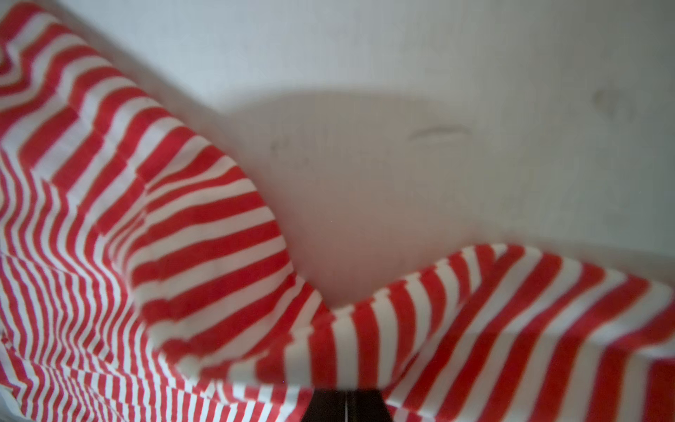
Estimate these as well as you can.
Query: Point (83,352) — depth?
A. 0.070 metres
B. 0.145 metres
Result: B.
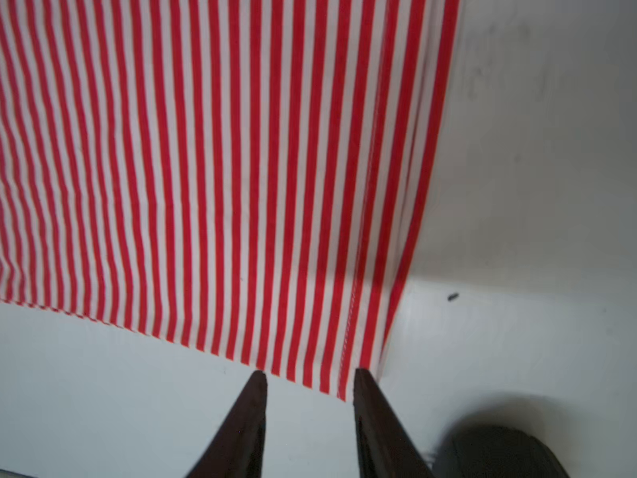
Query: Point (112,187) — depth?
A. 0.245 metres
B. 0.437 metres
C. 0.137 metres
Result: C.
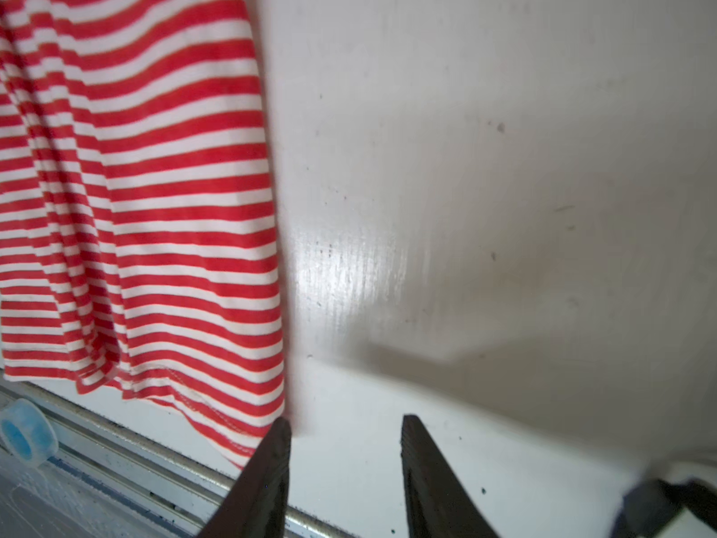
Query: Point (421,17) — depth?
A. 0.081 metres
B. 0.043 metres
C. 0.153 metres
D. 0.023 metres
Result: A.
